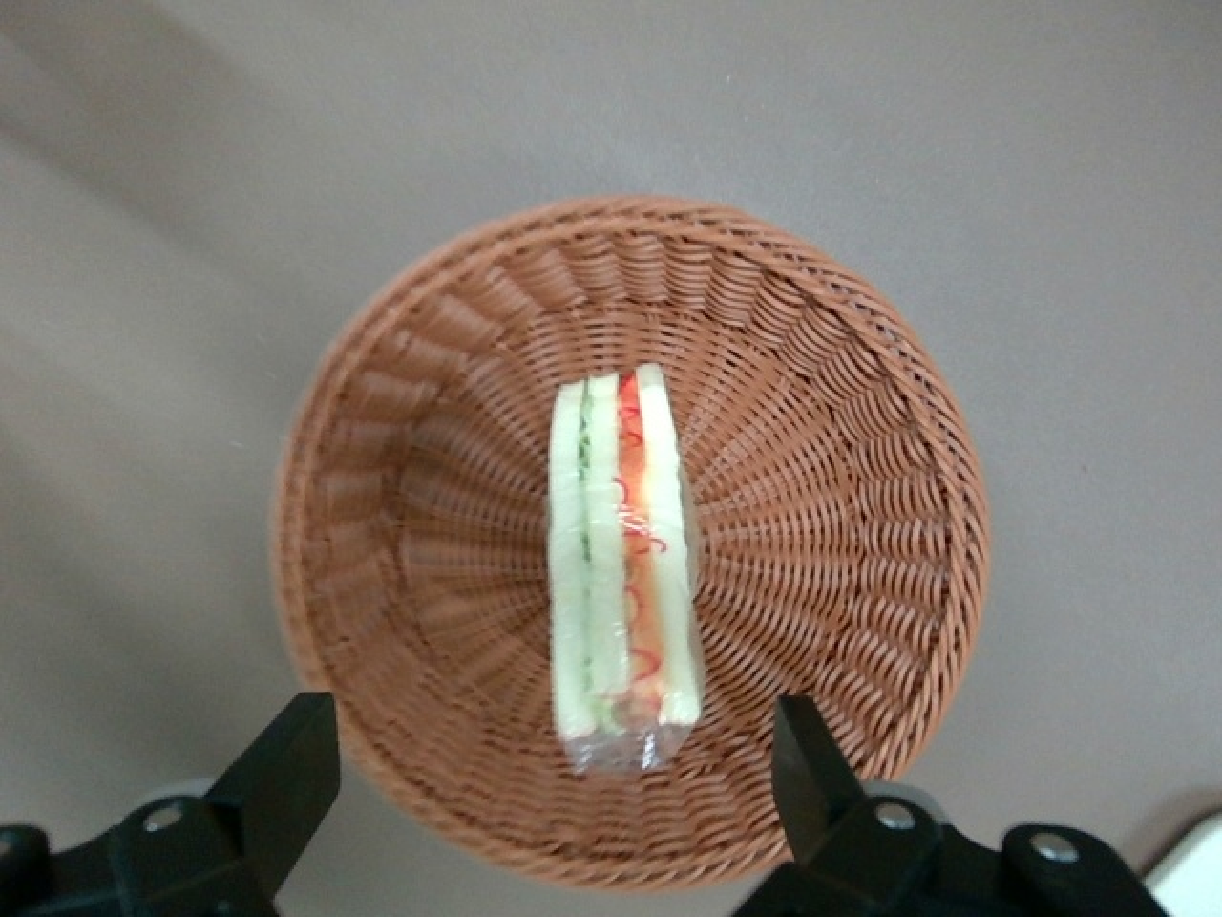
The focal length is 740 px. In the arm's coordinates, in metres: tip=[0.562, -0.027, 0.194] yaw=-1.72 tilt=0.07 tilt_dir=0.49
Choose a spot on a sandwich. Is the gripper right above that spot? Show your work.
Sandwich: at (621, 574)
Where the gripper would land: (588, 598)
Offset right in the picture ≈ 0.011 m
Offset up in the picture ≈ 0.007 m
Picture right, in the arm's axes = (cos(yaw), sin(yaw)) = (cos(-1.72), sin(-1.72)) = (-0.149, -0.989)
Picture up, in the arm's axes = (-sin(yaw), cos(yaw)) = (0.989, -0.149)
Move = offset right × picture right + offset up × picture up = 0.011 × (-0.149, -0.989) + 0.007 × (0.989, -0.149) = (0.005, -0.012) m
Target = tip + move = (0.562, -0.027) + (0.005, -0.012) = (0.567, -0.039) m
Length of the move = √(0.005² + (-0.012)²) = 0.013 m
Lined up (within 0.02 m)? 0.013 < 0.02, so yes
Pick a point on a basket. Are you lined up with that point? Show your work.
Basket: at (842, 440)
Where the gripper would land: (588, 598)
Offset right in the picture ≈ 0.110 m
Offset up in the picture ≈ 0.044 m
Picture right, in the arm's axes = (cos(yaw), sin(yaw)) = (cos(-1.72), sin(-1.72)) = (-0.149, -0.989)
Picture up, in the arm's axes = (-sin(yaw), cos(yaw)) = (0.989, -0.149)
Move = offset right × picture right + offset up × picture up = 0.110 × (-0.149, -0.989) + 0.044 × (0.989, -0.149) = (0.027, -0.115) m
Target = tip + move = (0.562, -0.027) + (0.027, -0.115) = (0.589, -0.142) m
Length of the move = √(0.027² + (-0.115)²) = 0.118 m
Lined up (within 0.02 m)? 0.118 ≥ 0.02, so no
